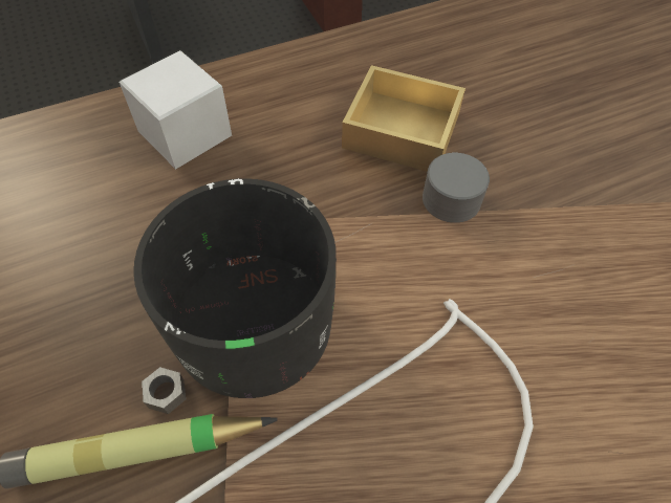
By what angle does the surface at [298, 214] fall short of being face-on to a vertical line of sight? 89°.
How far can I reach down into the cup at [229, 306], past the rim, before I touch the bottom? 6 cm.
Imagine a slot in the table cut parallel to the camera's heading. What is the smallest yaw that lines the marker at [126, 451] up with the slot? 78°.
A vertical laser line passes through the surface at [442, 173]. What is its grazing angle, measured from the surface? 90°.
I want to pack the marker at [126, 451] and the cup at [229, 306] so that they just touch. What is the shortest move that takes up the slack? 1 cm.
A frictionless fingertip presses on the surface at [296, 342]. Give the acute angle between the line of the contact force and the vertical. 89°.
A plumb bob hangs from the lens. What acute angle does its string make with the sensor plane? 57°.
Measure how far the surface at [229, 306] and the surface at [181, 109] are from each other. 13 cm.
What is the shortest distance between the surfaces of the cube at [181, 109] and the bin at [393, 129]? 8 cm.
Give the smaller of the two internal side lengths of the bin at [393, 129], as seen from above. 5 cm.
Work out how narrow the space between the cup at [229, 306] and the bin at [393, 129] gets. 10 cm.
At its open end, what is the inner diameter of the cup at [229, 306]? 9 cm.
